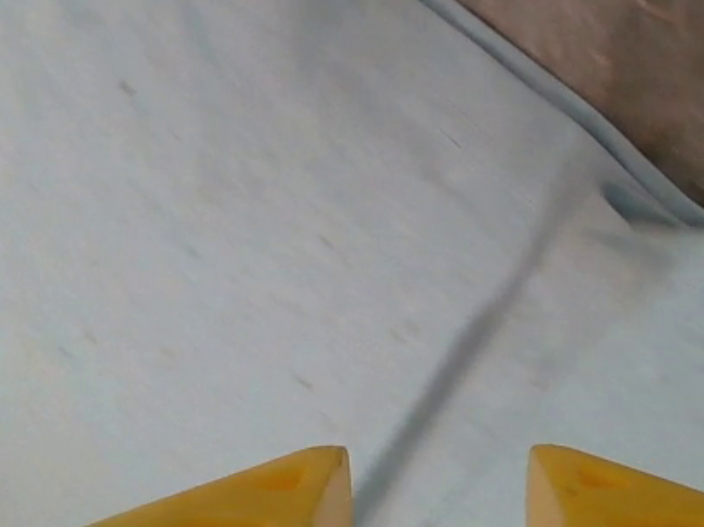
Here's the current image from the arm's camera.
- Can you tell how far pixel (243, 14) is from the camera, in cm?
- 15.4 cm
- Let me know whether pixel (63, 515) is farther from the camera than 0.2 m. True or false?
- true
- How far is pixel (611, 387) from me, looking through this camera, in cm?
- 14.6 cm
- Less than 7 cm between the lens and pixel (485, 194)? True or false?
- false
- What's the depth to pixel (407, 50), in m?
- 0.138 m
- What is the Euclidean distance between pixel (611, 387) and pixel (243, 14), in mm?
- 118 mm
